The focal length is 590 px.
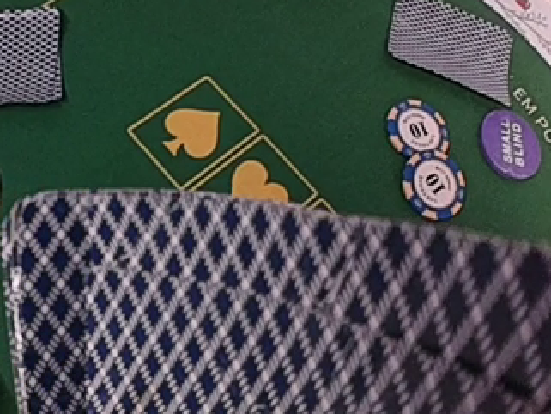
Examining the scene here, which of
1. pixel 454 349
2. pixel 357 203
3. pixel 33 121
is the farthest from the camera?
pixel 357 203

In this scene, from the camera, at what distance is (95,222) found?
0.061 metres

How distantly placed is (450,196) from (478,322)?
0.959ft

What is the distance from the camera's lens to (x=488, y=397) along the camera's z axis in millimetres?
41

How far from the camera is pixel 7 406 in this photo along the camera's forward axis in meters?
0.229

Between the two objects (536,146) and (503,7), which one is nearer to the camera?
(536,146)

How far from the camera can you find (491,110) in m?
0.356

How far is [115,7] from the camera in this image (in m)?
0.314

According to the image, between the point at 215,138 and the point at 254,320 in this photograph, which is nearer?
the point at 254,320

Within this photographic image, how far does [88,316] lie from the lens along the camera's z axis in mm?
63

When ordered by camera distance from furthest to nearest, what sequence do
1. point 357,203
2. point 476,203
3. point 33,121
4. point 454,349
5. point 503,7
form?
point 503,7
point 476,203
point 357,203
point 33,121
point 454,349

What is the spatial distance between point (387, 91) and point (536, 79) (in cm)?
12.7

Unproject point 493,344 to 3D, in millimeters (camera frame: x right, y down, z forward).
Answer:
(16, 10, 40)

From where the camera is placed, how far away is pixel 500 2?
402 millimetres

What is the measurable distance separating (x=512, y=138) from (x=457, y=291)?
1.111 ft

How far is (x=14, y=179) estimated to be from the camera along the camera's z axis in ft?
0.869

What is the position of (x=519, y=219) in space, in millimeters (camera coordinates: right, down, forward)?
(148, 7, 334)

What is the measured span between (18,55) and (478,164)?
27.1 cm

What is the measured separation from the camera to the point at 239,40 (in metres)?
0.326

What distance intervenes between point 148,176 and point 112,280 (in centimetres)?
22.9

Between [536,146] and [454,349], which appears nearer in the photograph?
[454,349]

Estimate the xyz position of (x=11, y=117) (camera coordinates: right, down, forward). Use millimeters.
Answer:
(-134, -46, 275)

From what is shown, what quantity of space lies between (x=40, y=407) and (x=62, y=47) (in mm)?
273
